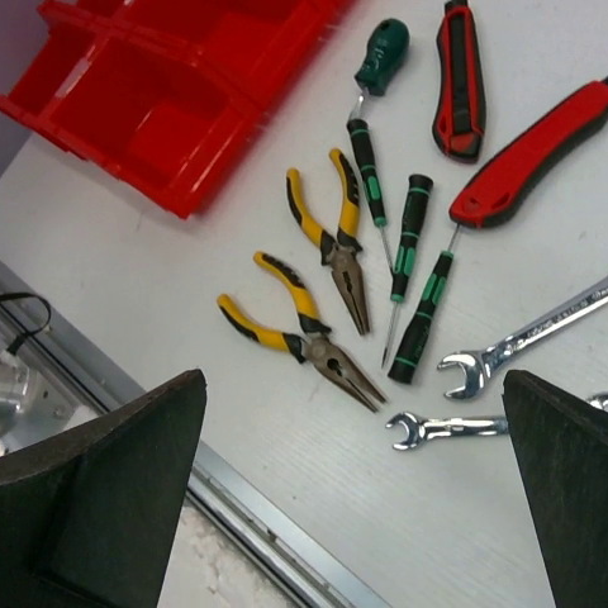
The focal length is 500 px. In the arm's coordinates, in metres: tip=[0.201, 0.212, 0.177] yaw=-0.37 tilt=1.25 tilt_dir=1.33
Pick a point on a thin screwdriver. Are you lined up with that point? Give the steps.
Thin screwdriver: pixel (412, 345)
Where the gripper would land if lowered straight down: (464, 450)
Error right in the picture ≈ -0.026 m
Error up in the picture ≈ 0.068 m
Picture right, in the arm's axes = (cos(yaw), sin(yaw)) = (cos(-0.37), sin(-0.37)) = (0.932, -0.362)
Picture up, in the arm's axes = (-sin(yaw), cos(yaw)) = (0.362, 0.932)
Move = error right · picture right + error up · picture up = -0.026 · (0.932, -0.362) + 0.068 · (0.362, 0.932) = (0.000, 0.073) m
New position = tip + move = (0.201, 0.212) + (0.000, 0.073) = (0.201, 0.285) m
Distance to move = √(0.000² + 0.073²) = 0.073 m
Lined up (within 0.02 m)? 0.073 ≥ 0.02, so no
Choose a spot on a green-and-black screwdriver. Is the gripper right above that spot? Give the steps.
Green-and-black screwdriver: pixel (386, 47)
Where the gripper would land if lowered straight down: (464, 450)
Error right in the picture ≈ -0.028 m
Error up in the picture ≈ 0.319 m
Picture right, in the arm's axes = (cos(yaw), sin(yaw)) = (cos(-0.37), sin(-0.37)) = (0.932, -0.362)
Picture up, in the arm's axes = (-sin(yaw), cos(yaw)) = (0.362, 0.932)
Move = error right · picture right + error up · picture up = -0.028 · (0.932, -0.362) + 0.319 · (0.362, 0.932) = (0.089, 0.307) m
New position = tip + move = (0.201, 0.212) + (0.089, 0.307) = (0.290, 0.519) m
Distance to move = √(0.089² + 0.307²) = 0.320 m
Lined up (within 0.02 m)? 0.320 ≥ 0.02, so no
